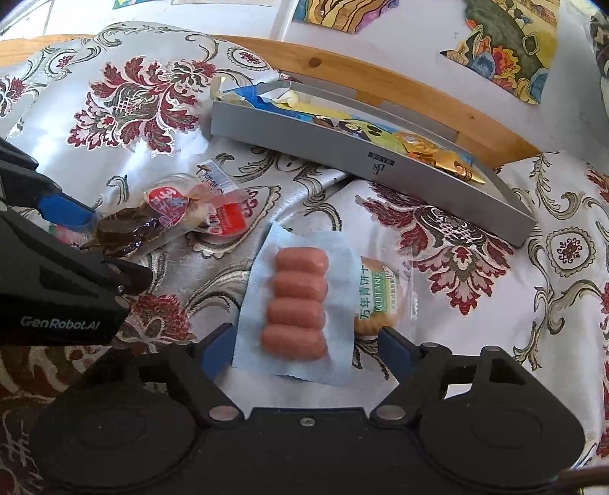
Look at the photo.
which one closer to camera, point (255, 212) or the sausage pack seen at (299, 303)?
a. point (255, 212) b. the sausage pack seen at (299, 303)
b.
Which is nearest the camera out of the biscuit packet seen at (375, 297) and point (519, 201)?
a. point (519, 201) b. the biscuit packet seen at (375, 297)
b.
I want to know how far point (261, 258) is from the camera.
a. 163 millimetres b. 338 millimetres
a.
Farther one, point (381, 436) or point (252, 137)?
a. point (252, 137) b. point (381, 436)
a.
